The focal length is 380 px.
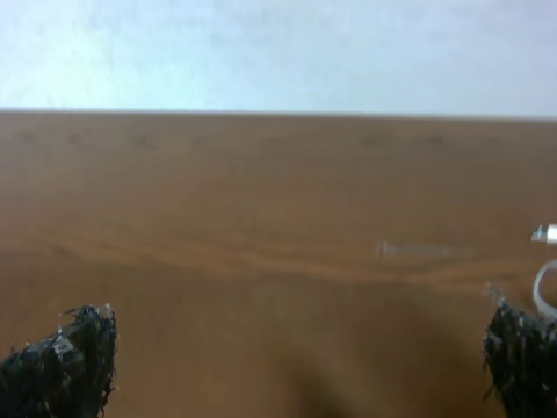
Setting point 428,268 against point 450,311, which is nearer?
point 450,311

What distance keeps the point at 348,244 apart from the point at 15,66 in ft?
2.149

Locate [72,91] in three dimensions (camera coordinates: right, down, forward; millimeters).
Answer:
(-354, -203, 655)

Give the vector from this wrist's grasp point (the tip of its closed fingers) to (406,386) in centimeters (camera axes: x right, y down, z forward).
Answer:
(7.7, 7.7, 13.8)

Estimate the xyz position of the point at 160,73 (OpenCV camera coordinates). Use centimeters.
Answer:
(-18.8, -21.6, 60.5)

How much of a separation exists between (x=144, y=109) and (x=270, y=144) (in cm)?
26.5

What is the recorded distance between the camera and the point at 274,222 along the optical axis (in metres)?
0.377

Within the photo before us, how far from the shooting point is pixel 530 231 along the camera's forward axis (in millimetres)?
339

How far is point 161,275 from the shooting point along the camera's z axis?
328 mm

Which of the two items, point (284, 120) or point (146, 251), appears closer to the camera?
point (146, 251)

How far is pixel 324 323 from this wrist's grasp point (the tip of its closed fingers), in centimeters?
18.9

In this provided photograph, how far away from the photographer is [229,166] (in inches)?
18.83

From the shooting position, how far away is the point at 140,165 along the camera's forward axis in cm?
49.3

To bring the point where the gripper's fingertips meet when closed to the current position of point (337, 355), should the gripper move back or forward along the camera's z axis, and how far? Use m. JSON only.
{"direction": "forward", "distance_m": 0.159}

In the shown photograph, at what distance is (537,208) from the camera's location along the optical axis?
0.368m

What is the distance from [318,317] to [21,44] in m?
0.666

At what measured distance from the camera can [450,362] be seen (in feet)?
0.795

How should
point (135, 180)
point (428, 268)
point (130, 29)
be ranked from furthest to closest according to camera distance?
1. point (130, 29)
2. point (135, 180)
3. point (428, 268)

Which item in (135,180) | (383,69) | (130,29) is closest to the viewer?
(135,180)

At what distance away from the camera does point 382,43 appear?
0.518m

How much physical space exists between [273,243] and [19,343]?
21.0 cm

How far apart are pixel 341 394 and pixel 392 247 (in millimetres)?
145

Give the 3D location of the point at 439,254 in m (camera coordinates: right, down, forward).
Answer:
(0.141, 0.040, 0.324)

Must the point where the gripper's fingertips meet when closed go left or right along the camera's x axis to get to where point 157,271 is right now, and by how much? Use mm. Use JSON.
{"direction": "left", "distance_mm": 109}

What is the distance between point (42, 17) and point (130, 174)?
13.10 inches

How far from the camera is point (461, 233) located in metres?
0.345

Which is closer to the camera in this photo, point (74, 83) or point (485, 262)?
point (485, 262)
